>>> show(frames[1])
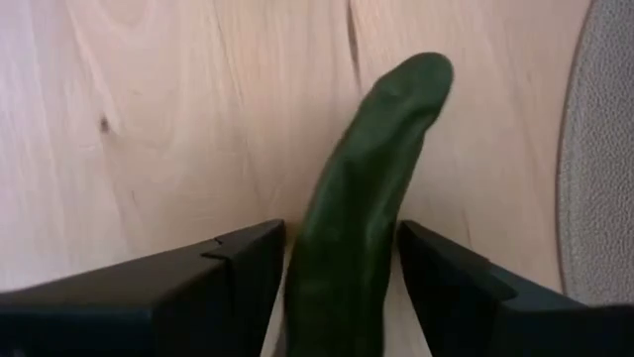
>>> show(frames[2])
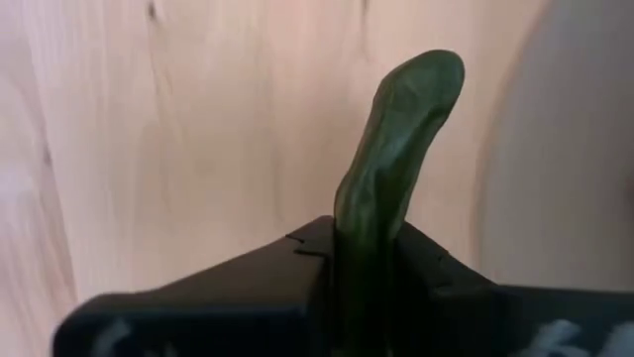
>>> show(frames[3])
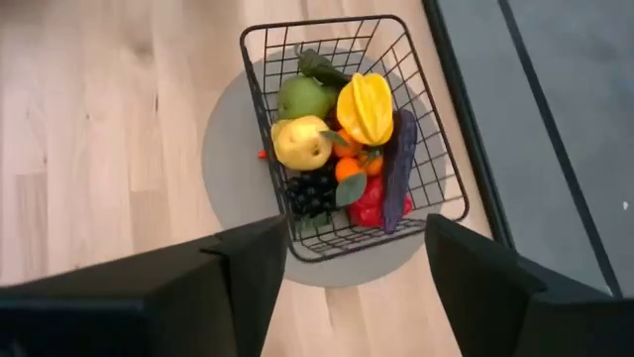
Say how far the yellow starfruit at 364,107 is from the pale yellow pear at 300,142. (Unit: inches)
Somewhere around 3.4 inches.

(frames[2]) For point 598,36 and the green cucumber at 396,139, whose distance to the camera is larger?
It would be point 598,36.

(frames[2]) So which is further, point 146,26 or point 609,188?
Probably point 609,188.

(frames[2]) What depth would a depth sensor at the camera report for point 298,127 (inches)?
5.5 inches from the camera.

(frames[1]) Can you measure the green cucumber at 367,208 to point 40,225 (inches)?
That's roughly 4.3 inches.

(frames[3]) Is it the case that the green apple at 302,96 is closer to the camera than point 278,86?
yes

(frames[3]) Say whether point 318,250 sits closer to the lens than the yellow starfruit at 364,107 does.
no

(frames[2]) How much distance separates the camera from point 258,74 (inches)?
Point 258,74 sits about 5.3 inches away.

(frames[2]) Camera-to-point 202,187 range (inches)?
About 5.6 inches from the camera.

